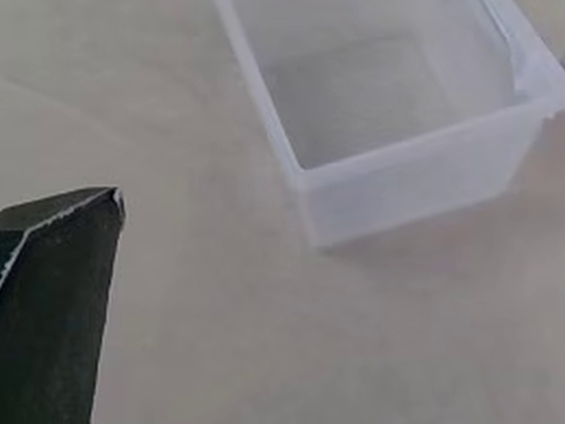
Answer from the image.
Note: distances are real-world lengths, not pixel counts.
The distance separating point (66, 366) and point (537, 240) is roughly 17 cm.
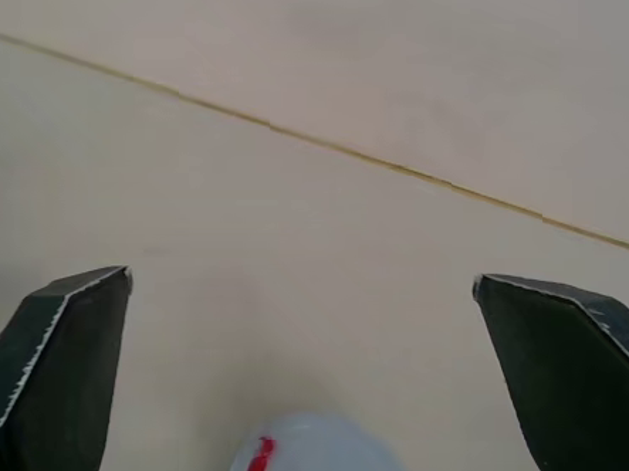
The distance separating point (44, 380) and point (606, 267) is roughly 22 cm.
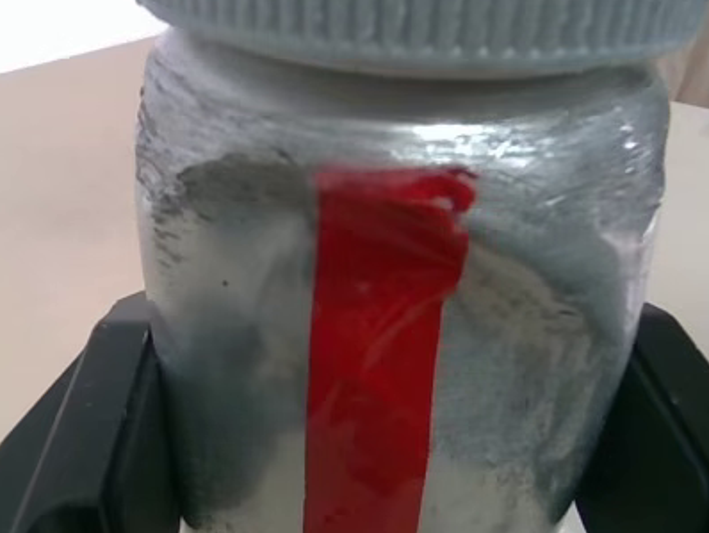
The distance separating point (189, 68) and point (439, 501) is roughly 5 cm.
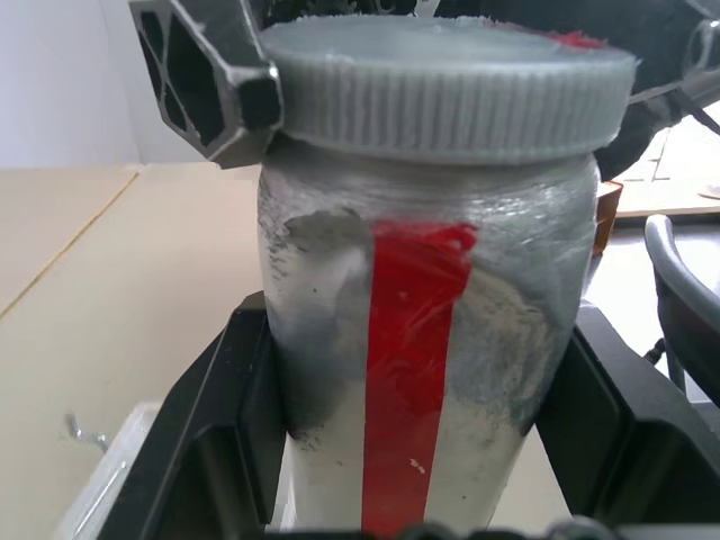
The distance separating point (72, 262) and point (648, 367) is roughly 41 cm.
